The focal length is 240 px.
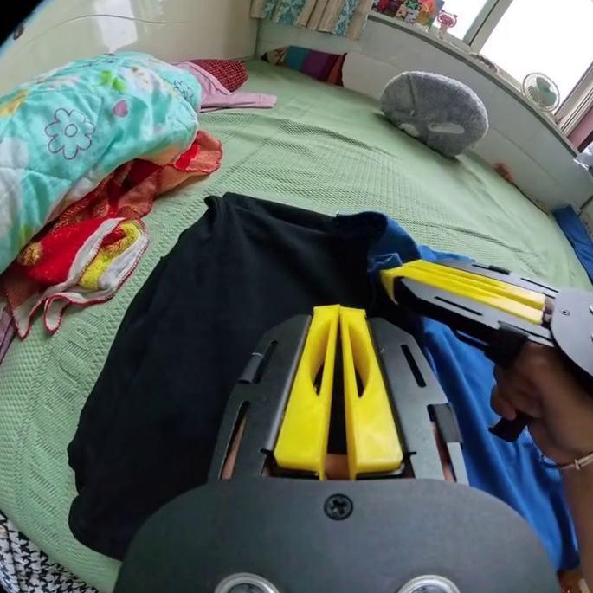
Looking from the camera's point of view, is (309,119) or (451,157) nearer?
(309,119)

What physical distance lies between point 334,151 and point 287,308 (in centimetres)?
56.5

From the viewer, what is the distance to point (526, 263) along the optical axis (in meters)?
0.575

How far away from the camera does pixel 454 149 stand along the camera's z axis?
35.09 inches

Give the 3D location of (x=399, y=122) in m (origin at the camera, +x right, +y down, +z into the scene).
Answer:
(0.446, -0.853, 0.937)

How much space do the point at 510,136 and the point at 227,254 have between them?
190.1 cm

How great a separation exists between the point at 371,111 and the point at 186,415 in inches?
55.98

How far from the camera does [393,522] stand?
36mm

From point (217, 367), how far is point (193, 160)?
488mm

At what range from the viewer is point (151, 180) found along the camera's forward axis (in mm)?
383

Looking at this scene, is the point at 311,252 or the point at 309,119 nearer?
the point at 311,252

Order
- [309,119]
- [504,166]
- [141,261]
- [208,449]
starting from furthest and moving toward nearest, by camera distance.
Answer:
[504,166], [309,119], [141,261], [208,449]

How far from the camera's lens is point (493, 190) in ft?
2.915

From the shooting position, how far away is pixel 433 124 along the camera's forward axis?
0.845 meters

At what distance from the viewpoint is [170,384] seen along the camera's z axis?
0.162 meters

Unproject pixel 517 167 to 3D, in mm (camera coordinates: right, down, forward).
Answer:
(1456, -970, 1096)

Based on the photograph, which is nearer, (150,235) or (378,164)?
(150,235)

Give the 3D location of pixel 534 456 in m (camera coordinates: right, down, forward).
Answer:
(0.417, 0.283, 0.228)

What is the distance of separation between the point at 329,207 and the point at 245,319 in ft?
1.067

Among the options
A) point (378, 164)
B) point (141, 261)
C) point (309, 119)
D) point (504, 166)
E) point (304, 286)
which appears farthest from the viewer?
point (504, 166)

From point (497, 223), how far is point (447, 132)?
0.520 m

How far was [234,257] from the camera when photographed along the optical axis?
0.830 feet

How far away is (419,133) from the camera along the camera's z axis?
3.018 ft
